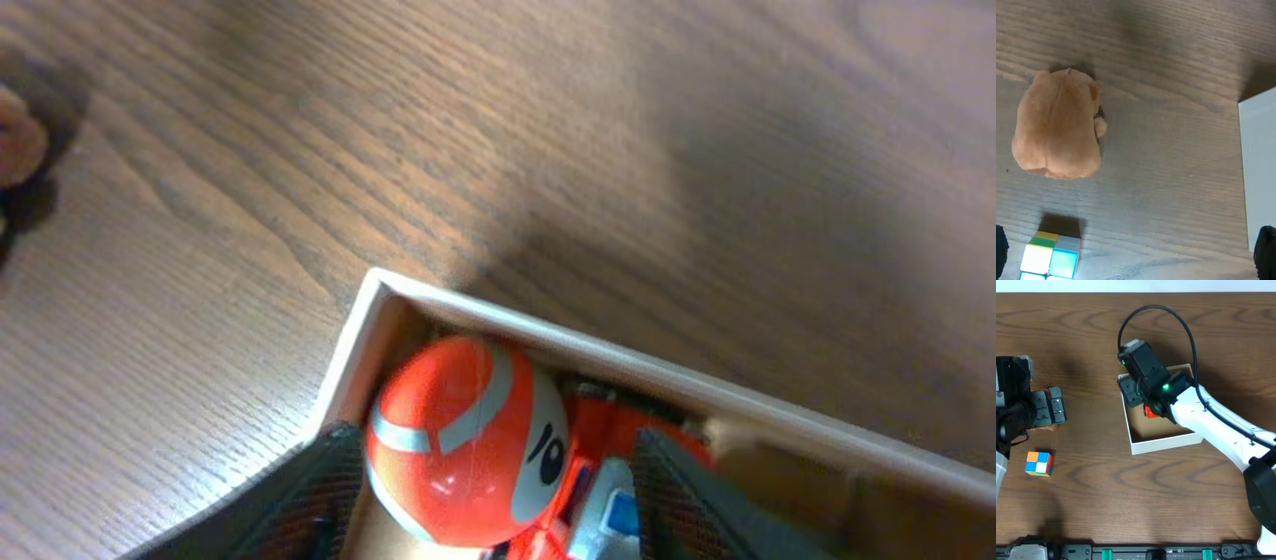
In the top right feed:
2.8 inches of clearance, enough for the plush at pixel (1058, 126)? Answer yes or no. Answer: no
